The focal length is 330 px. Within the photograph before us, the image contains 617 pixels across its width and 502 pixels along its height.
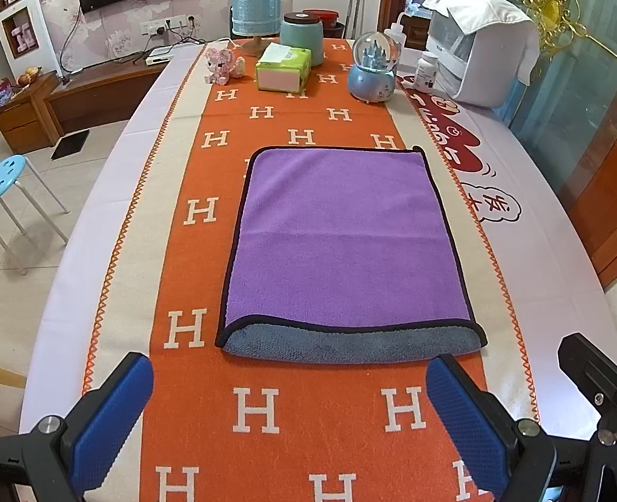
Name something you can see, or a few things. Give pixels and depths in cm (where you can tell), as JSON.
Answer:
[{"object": "purple towel", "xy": [341, 239], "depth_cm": 36.5}, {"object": "pink toy", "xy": [222, 64], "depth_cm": 56.6}, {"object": "white appliance", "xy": [479, 48], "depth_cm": 49.0}, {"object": "blue stool", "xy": [2, 181]}, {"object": "snow globe", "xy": [373, 69], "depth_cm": 52.0}, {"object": "teal canister", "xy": [302, 35], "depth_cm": 57.8}]

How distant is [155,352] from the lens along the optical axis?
0.28m

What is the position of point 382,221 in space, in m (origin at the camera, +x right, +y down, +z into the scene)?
(0.089, -0.036, 0.385)

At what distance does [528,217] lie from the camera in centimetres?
42.3

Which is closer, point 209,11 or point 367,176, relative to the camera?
point 367,176

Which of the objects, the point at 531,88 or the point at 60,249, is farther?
the point at 60,249

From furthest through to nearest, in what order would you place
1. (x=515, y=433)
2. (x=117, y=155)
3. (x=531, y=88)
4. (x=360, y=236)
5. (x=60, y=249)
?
(x=60, y=249), (x=531, y=88), (x=117, y=155), (x=360, y=236), (x=515, y=433)

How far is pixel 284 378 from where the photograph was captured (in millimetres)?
275

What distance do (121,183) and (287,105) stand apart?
31.3 centimetres

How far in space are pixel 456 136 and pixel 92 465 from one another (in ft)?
2.08

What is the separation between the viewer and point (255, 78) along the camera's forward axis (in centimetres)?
61.2

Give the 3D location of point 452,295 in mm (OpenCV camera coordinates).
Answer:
(158, 47, 332)

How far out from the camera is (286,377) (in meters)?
0.28

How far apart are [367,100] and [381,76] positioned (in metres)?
0.06

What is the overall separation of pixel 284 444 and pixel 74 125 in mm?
2279

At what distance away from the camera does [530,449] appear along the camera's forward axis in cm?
5.6

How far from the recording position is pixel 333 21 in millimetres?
1499

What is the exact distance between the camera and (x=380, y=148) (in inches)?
18.42
